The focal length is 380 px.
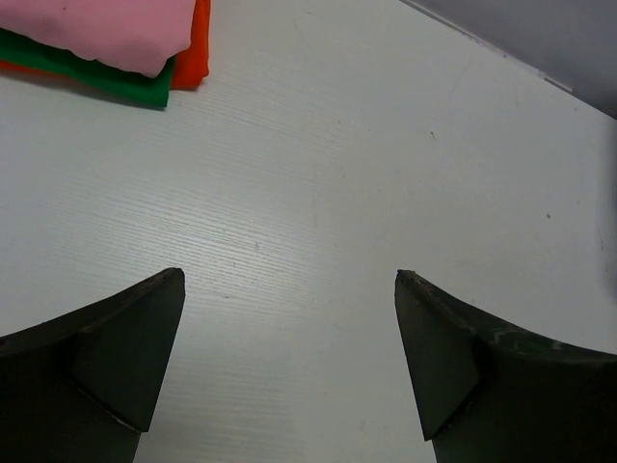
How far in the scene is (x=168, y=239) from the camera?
0.31m

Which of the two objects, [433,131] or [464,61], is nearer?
[433,131]

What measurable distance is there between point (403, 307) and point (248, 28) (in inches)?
13.85

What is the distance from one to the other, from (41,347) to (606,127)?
0.78 metres

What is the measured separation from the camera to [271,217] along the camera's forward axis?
1.151ft

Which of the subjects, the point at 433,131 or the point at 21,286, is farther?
the point at 433,131

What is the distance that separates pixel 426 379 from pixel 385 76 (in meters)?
0.40

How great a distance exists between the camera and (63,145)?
0.30 meters

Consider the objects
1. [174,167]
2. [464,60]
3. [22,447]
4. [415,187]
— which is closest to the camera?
[22,447]

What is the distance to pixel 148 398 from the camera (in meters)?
0.12

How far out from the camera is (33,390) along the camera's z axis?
0.07 meters

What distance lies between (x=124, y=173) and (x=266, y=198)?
0.12 m

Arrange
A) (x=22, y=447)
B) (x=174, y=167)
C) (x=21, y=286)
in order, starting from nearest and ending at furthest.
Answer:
(x=22, y=447)
(x=21, y=286)
(x=174, y=167)

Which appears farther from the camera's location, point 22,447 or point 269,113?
point 269,113

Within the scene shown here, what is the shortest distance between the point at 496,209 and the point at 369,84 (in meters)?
0.22

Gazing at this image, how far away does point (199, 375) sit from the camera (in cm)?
30.1

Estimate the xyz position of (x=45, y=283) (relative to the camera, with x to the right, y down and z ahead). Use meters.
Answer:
(-0.187, 0.035, 0.274)

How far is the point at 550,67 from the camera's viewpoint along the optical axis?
1.909 ft

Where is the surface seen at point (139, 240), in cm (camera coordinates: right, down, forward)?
(-13.1, 0.4, 30.4)

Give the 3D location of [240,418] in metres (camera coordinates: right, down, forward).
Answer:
(-0.049, 0.149, 0.306)

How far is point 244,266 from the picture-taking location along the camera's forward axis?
33.2 cm

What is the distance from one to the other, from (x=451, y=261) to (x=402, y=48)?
26.4 cm

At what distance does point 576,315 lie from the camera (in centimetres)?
48.4

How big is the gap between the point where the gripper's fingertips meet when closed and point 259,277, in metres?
0.19

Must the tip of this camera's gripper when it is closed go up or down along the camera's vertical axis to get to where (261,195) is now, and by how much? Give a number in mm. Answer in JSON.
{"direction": "up", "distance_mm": 54}

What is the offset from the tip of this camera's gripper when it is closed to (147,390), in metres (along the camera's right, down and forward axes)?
(-0.042, 0.031, -0.033)

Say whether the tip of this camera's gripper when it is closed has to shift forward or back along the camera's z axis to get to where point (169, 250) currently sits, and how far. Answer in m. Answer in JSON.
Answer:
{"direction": "forward", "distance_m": 0.162}
